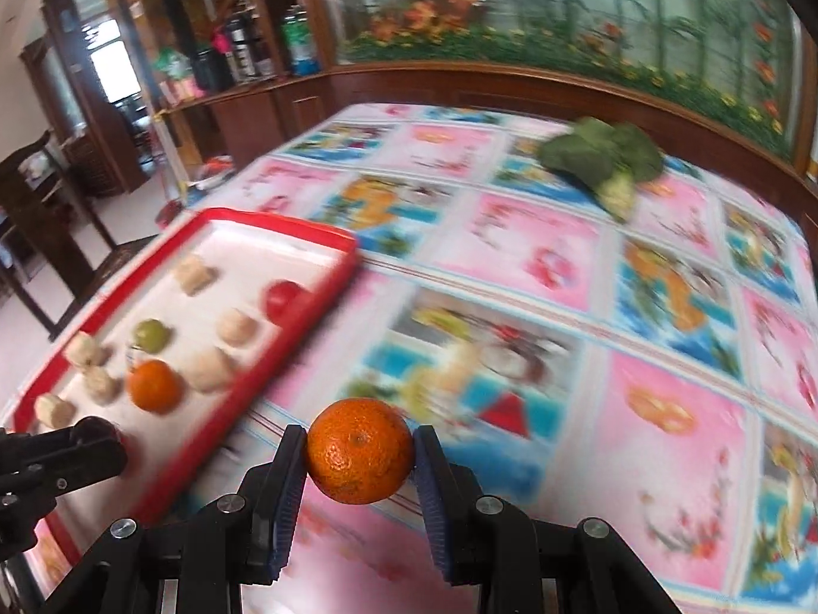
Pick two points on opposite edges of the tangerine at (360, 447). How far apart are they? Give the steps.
Actual span ≈ 3.5 cm
Edges: (360, 397), (360, 505)
Apparent span = 505 − 397 = 108 px
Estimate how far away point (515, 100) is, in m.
0.890
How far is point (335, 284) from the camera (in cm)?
24.4
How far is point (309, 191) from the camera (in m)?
0.384
